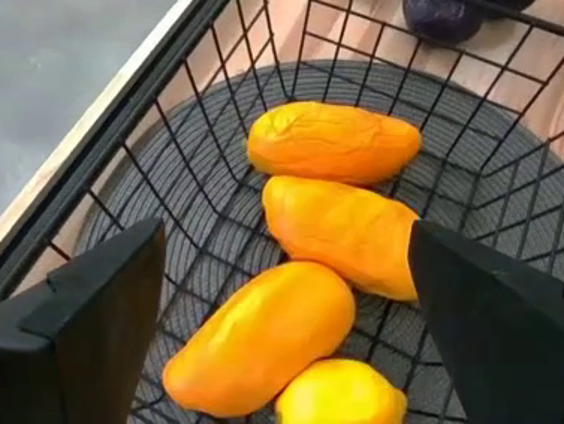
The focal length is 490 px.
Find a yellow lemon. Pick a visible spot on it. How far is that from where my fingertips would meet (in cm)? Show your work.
Where the fingertips would meet: at (297, 243), depth ~ 11.0 cm
Yellow lemon: at (340, 393), depth ~ 24.0 cm
Forward = object depth - fingertip depth = 24.0 - 11.0 = 13.0 cm
Right of the fingertips ~ 3.3 cm
Down from the fingertips ~ 9.7 cm
Total distance = sqrt(forward**2 + right**2 + down**2) = sqrt(13.0**2 + 3.3**2 + 9.7**2) = 16.6 cm
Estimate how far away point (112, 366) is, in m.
0.077
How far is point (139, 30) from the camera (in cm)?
151.4
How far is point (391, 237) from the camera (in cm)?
27.4
